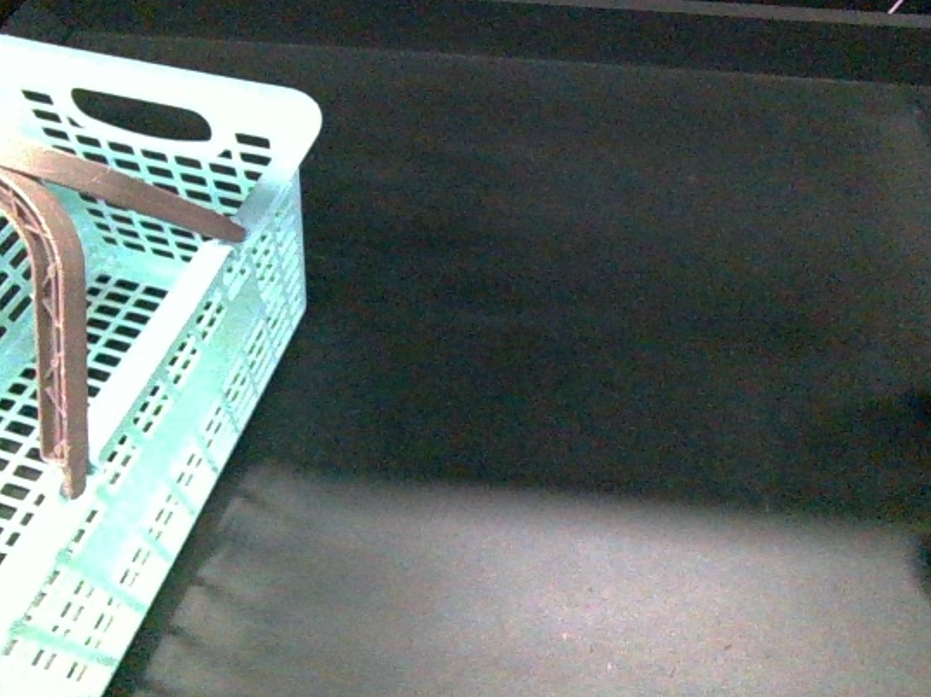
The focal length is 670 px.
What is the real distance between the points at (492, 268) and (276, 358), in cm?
19.0
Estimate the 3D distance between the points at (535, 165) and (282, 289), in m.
0.361
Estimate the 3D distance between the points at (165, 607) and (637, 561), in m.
0.308
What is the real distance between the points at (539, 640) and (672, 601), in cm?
9.1
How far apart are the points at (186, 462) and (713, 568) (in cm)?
35.1
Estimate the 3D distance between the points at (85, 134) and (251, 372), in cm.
22.7
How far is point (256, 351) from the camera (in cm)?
47.9
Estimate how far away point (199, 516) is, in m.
0.464
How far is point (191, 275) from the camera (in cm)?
34.4
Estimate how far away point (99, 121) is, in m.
0.500
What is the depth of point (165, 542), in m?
0.420
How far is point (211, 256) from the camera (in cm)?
34.0
